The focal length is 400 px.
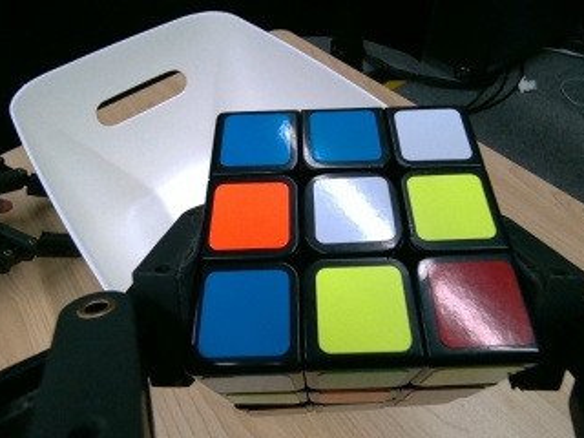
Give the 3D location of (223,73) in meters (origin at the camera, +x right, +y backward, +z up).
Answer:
(-0.062, -0.368, 0.134)

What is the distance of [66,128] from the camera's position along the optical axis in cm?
32.2

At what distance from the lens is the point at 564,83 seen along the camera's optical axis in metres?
1.410

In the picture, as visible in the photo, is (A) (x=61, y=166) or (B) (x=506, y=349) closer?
(B) (x=506, y=349)

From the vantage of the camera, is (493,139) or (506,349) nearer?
(506,349)

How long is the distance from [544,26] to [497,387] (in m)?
1.569

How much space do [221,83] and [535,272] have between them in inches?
13.85

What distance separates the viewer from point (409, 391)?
0.265ft

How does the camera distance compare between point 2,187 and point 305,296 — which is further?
point 2,187

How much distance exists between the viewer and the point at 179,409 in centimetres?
28.5

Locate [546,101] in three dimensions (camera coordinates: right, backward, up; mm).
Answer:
(906, -1361, 419)

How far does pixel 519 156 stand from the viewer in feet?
4.008

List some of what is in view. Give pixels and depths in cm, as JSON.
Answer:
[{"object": "white tub", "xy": [114, 174], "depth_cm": 37.0}, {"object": "scrambled colour cube", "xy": [353, 243], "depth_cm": 7.6}]

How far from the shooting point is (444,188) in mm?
81

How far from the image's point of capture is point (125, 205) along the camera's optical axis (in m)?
0.386

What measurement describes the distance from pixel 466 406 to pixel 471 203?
0.798 ft

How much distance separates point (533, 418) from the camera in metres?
0.256
